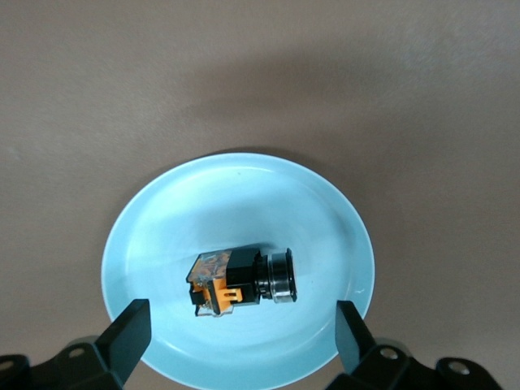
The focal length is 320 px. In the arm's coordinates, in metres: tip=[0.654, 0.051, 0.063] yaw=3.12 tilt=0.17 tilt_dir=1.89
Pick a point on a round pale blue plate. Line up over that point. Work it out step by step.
Round pale blue plate: pixel (163, 236)
Going straight down, the gripper lands at: (242, 288)
Gap right in the image ≈ -0.054 m
Gap up in the image ≈ 0.023 m
Image right, in the arm's axes = (cos(yaw), sin(yaw)) = (cos(3.12), sin(3.12)) = (-1.000, 0.022)
Image up, in the arm's axes = (-sin(yaw), cos(yaw)) = (-0.022, -1.000)
Move = gap right * image right + gap up * image up = -0.054 * (-1.000, 0.022) + 0.023 * (-0.022, -1.000) = (0.053, -0.024) m
New position = tip + move = (0.654, 0.051) + (0.053, -0.024) = (0.707, 0.027) m
Length of the move = sqrt(0.053^2 + (-0.024)^2) = 0.058 m
Lined up before moving (within 0.02 m)? 0.058 >= 0.02, so no
